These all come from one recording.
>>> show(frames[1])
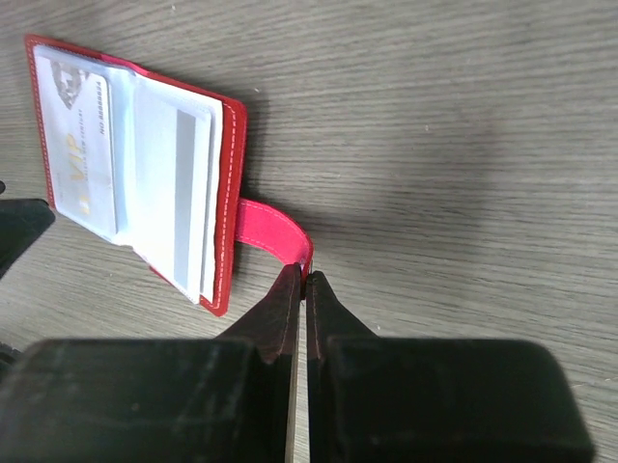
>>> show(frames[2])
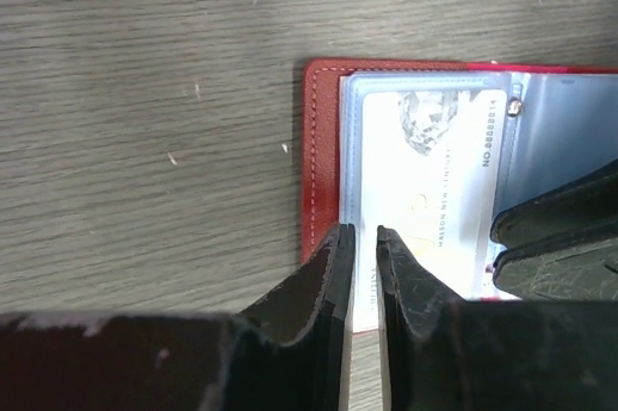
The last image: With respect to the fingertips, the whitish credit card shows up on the right side of the frame.
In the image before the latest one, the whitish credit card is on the left.
